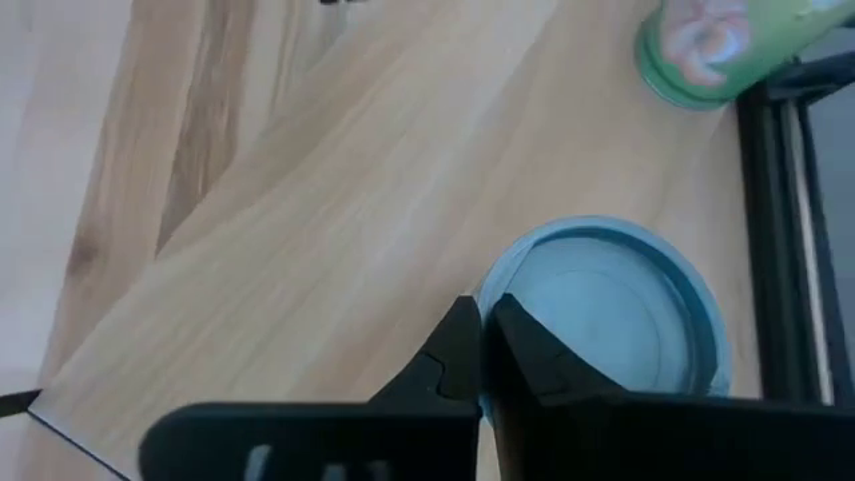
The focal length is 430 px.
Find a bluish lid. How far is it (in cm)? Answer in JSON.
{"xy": [597, 278], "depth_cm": 11.4}
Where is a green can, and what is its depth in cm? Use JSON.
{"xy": [714, 44], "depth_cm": 20.9}
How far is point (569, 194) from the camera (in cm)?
21.1
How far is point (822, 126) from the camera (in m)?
0.27
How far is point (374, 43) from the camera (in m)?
0.22
